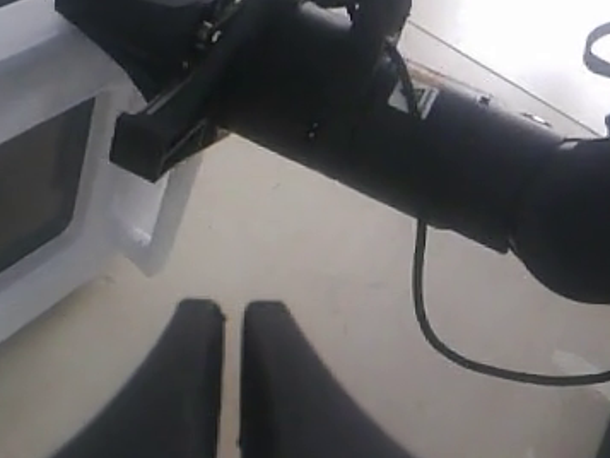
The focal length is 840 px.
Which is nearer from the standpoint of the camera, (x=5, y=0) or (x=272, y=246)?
(x=5, y=0)

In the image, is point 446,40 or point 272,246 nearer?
point 272,246

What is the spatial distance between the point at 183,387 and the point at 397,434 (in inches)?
20.31

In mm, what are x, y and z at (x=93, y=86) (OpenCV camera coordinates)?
(-99, -67, 384)

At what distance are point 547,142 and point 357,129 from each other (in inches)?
3.06

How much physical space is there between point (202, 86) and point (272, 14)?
0.142 feet

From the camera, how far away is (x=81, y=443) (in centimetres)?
7.6

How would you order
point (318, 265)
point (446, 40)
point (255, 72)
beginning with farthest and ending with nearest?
point (446, 40) → point (318, 265) → point (255, 72)

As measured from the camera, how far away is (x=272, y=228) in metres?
0.669

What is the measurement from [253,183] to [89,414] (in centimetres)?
24.5

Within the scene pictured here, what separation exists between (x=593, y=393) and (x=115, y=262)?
1.218ft

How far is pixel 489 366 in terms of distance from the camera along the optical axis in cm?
63.2

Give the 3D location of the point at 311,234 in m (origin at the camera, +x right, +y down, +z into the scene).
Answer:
(0.005, 0.005, 0.676)

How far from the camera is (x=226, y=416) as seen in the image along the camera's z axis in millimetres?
111

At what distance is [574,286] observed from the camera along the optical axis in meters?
0.352

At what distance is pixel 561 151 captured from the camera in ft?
1.152

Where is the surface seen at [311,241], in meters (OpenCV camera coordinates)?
(0.005, 0.010, 0.672)

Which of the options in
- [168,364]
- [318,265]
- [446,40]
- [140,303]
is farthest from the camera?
[446,40]

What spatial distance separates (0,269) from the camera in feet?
1.505

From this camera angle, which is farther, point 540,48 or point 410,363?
point 540,48

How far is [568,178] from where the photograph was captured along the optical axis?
0.345m

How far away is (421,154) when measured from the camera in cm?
35.2

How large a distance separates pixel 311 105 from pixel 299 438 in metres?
0.276
